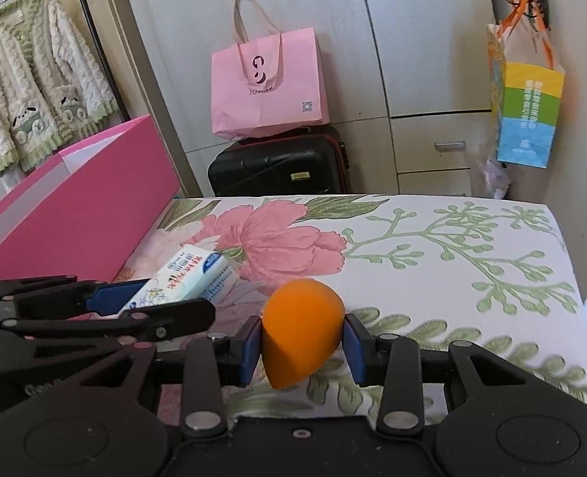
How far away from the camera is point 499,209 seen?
0.244 metres

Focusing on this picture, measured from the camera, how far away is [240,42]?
856mm

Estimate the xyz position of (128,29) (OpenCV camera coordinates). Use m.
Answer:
(-0.641, -0.810, 0.993)

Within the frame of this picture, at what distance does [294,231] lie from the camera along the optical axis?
0.942 feet

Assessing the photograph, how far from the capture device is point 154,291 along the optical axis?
178 mm

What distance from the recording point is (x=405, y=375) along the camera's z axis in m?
0.073

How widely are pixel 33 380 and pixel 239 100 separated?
890 mm

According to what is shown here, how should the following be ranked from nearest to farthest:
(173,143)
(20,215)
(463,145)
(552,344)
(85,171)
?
(552,344) < (85,171) < (20,215) < (463,145) < (173,143)

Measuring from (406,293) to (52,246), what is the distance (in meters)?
0.285

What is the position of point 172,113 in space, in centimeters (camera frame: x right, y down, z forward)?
(-42.1, -43.5, 105.1)

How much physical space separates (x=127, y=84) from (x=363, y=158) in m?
0.970

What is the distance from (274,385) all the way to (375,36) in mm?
931

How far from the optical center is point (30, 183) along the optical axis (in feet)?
1.230

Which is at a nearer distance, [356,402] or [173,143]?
[356,402]

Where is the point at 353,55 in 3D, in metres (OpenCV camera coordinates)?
(0.166, -0.516, 0.834)

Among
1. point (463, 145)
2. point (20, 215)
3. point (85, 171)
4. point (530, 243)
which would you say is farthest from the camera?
point (463, 145)

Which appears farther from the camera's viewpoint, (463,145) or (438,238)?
(463,145)

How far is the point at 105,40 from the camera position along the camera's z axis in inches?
39.83

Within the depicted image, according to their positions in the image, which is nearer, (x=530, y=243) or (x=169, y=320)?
(x=169, y=320)

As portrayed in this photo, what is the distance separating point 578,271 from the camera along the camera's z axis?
39.6 centimetres

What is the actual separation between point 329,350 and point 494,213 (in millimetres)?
200

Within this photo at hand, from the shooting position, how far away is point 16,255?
0.201m

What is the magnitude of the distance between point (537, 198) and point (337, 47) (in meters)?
0.657
